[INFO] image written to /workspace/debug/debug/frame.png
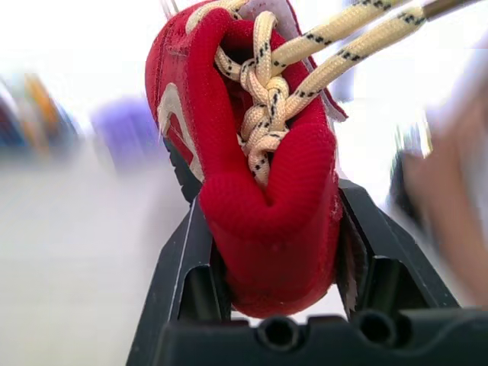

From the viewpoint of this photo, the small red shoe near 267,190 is 0.06 metres away.
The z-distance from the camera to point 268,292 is 0.07 metres.
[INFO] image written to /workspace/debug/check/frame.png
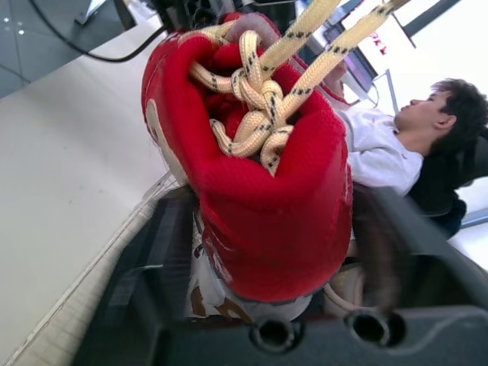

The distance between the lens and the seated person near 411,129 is 1.09 metres.
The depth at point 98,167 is 0.36 metres.
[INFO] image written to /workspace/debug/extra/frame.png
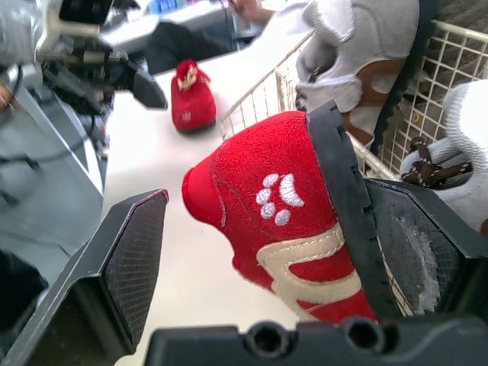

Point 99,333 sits 0.06 metres from the camera.
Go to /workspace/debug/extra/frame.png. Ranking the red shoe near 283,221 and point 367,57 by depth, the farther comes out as point 367,57.
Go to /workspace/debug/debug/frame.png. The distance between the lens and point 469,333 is 0.05 metres.
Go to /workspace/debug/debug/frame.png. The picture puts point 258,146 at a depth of 0.06 metres.
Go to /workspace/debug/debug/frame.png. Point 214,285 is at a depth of 0.06 metres.
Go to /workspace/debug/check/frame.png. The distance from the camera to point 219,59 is 0.08 metres.
